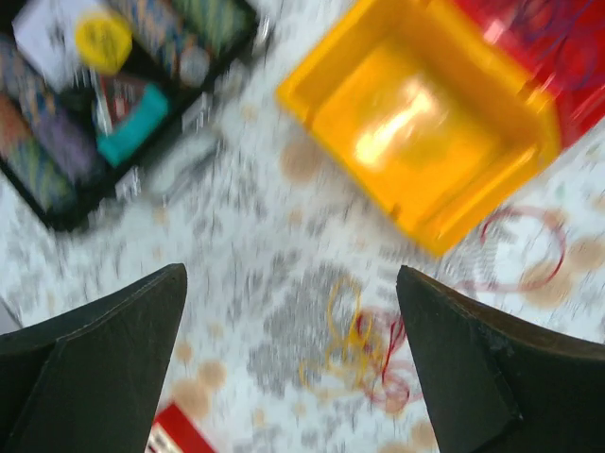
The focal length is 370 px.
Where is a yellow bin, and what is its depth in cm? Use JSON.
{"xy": [433, 118], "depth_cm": 31.5}
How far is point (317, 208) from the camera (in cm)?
34.8
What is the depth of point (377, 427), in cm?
35.7
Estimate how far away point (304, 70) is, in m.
0.26
